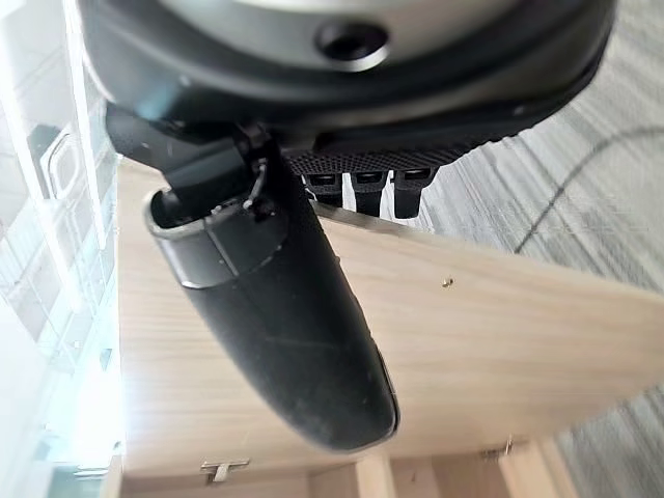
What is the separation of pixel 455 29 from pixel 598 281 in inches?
6.31

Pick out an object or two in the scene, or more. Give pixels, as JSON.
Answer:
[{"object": "door panel", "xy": [467, 353]}]

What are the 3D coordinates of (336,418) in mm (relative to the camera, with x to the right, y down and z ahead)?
(1, 34, 67)

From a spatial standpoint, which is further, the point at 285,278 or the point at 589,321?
the point at 589,321

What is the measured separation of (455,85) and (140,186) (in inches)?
2.76

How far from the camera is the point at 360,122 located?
0.046 metres

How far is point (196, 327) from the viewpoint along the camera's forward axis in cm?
11.7

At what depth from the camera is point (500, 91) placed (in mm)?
43

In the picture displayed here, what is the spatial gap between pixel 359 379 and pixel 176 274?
0.041 meters

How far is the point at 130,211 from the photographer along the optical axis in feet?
0.257

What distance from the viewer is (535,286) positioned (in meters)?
0.128

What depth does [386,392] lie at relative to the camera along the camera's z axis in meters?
0.072

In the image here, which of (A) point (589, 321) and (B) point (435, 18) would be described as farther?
(A) point (589, 321)

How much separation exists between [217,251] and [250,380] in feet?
0.102

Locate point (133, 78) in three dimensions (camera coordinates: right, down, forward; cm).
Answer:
(-2.6, -2.4, 4.1)

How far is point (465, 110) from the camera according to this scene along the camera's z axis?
4.5cm

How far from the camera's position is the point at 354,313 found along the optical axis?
63mm

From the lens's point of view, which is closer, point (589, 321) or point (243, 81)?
point (243, 81)
